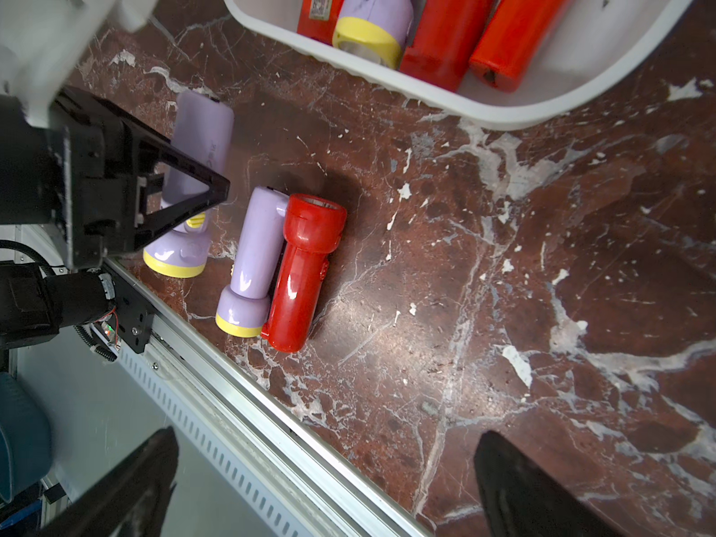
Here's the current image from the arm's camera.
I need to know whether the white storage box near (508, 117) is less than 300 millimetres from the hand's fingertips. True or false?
true
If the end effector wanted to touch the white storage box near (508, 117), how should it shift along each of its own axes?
right 80 millimetres, then up 84 millimetres, then forward 85 millimetres
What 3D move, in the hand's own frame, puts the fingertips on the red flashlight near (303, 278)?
left 17 millimetres, then down 23 millimetres, then forward 145 millimetres
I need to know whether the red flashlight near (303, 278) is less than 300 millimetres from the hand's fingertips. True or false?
true
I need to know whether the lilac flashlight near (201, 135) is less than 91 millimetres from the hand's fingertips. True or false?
false
